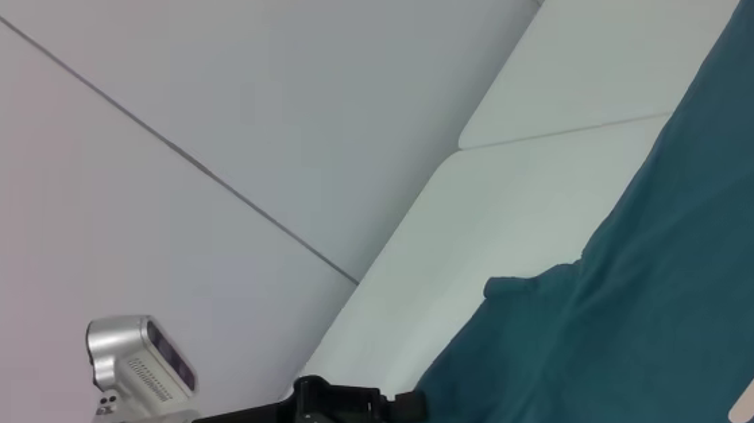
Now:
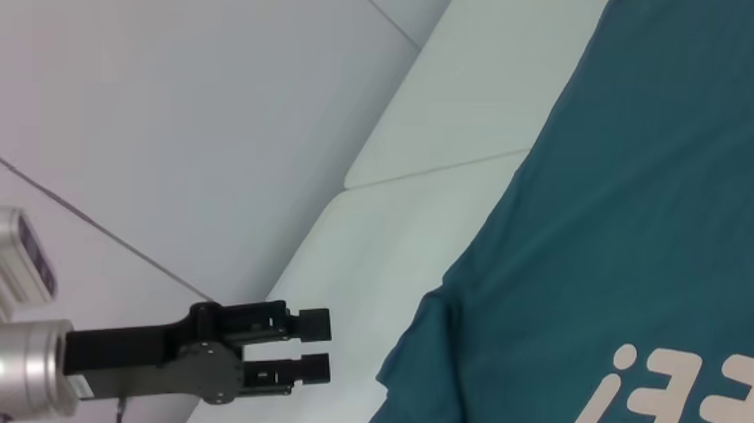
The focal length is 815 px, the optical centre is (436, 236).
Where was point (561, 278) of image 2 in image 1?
[710, 253]
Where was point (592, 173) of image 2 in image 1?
[745, 140]
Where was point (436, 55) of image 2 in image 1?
[558, 11]
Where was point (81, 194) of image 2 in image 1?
[204, 148]
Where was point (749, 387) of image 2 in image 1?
out of view
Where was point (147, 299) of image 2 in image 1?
[264, 253]
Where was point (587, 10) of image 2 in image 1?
out of view
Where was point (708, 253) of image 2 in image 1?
out of view
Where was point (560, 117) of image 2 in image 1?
[705, 79]
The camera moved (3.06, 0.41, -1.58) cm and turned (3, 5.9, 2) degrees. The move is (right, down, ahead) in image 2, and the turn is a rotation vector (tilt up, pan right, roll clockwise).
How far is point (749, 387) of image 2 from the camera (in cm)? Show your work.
Match in image 1: out of view, so can't triangulate
Depth: about 34.3 cm
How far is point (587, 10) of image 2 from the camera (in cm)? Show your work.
Match in image 1: out of view, so can't triangulate
Depth: about 69.1 cm
